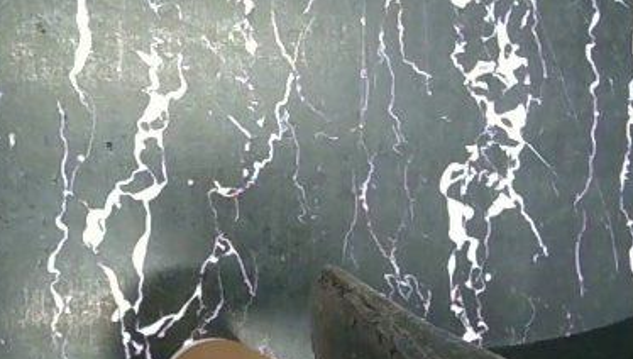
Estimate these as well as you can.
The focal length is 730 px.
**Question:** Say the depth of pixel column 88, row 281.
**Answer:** 37.7 cm

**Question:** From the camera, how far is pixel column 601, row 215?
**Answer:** 51.5 cm

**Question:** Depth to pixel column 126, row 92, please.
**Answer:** 37.8 cm

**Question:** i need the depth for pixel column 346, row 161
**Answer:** 43.6 cm

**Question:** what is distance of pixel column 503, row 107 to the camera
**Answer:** 47.8 cm

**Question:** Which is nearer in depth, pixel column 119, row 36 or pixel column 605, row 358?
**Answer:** Pixel column 605, row 358

